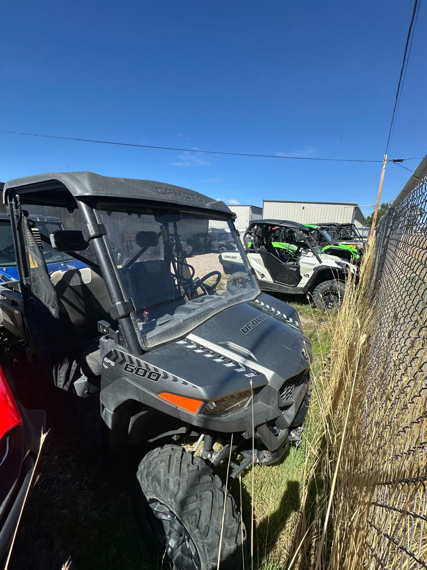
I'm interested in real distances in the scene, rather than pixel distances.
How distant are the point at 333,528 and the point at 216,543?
0.53 m

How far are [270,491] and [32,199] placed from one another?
301cm

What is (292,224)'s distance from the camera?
20.9ft

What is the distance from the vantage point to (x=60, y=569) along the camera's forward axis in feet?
3.89

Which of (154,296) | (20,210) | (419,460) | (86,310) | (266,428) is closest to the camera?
(419,460)

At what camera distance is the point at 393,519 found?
104 cm

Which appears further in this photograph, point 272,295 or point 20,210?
point 272,295

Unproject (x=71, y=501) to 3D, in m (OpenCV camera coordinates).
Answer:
(-1.02, 1.55, 2.04)

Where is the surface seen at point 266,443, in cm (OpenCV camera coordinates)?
(30, 90, 162)

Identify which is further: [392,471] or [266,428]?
[266,428]

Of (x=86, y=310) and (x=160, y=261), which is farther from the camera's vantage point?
(x=86, y=310)

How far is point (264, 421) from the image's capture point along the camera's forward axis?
1553mm

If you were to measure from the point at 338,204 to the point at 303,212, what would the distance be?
305cm

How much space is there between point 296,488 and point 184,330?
1410 millimetres

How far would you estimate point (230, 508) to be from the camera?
142 centimetres

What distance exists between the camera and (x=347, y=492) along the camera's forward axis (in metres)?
1.30

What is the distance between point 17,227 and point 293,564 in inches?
116

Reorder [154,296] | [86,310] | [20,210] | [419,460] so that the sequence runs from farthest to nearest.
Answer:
[86,310]
[20,210]
[154,296]
[419,460]

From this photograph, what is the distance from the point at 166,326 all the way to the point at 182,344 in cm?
16

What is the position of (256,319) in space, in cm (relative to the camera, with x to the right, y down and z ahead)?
(32, 26, 214)

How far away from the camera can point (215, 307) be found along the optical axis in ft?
7.18

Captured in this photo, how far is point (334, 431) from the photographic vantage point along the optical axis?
1.90 meters

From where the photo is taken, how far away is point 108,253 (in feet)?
5.29
